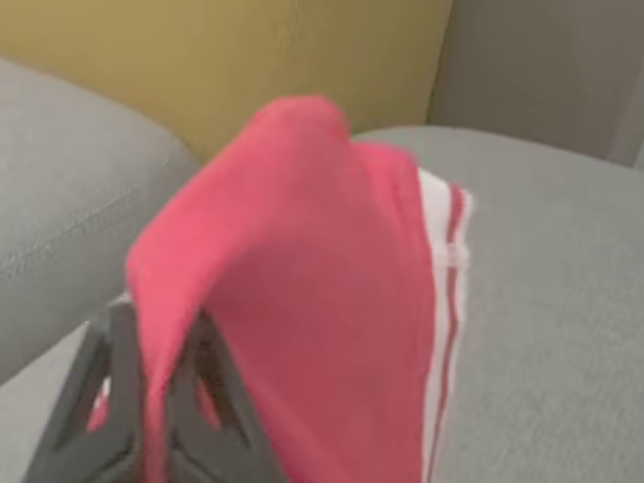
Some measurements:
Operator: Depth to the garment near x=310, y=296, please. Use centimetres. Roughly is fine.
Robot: 13 cm.
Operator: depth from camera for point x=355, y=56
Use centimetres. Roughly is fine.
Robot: 67 cm.
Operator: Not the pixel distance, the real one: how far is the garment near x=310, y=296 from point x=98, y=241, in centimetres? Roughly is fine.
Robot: 42 cm.
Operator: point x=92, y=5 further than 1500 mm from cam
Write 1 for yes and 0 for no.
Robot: 0
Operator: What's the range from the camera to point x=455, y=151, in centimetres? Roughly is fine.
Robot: 58 cm.
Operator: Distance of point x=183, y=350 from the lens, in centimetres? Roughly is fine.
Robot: 10 cm.
